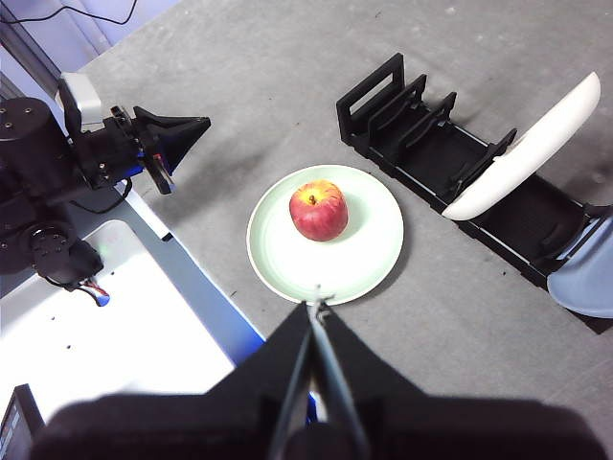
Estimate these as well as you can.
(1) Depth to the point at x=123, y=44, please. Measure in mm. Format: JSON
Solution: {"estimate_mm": 814}
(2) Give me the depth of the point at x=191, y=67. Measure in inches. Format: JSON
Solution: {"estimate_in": 30}
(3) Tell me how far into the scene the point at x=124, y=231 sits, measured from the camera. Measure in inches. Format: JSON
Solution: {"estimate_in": 24}
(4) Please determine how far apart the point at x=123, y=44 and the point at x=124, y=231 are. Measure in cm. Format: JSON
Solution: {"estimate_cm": 41}
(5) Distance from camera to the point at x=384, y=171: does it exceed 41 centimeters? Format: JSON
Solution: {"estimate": true}
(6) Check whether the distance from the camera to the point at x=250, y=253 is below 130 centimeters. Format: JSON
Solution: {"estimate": true}
